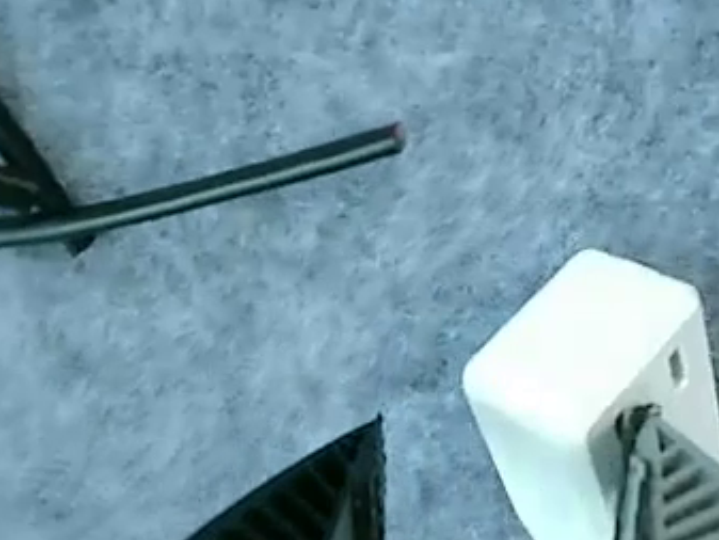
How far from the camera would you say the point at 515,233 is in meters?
0.141

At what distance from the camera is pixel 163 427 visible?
156 mm

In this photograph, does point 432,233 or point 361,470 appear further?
point 432,233

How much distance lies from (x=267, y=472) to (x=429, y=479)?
0.027 m

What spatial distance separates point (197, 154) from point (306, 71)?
1.9 cm

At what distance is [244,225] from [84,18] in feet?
0.111

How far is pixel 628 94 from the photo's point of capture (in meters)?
0.132

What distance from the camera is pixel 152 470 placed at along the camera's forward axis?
15.9cm

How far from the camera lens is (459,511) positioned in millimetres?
162

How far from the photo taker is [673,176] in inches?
5.39

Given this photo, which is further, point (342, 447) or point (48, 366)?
point (48, 366)

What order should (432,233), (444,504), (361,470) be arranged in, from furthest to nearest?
1. (444,504)
2. (432,233)
3. (361,470)

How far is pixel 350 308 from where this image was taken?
0.146 meters

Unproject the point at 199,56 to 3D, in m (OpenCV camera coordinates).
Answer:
(-0.021, -0.028, 0.131)

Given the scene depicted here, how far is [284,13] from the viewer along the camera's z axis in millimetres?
128

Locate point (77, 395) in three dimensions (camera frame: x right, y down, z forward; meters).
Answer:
(-0.044, 0.020, 0.153)

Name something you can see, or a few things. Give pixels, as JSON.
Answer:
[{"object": "loose socket block", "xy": [589, 406]}]
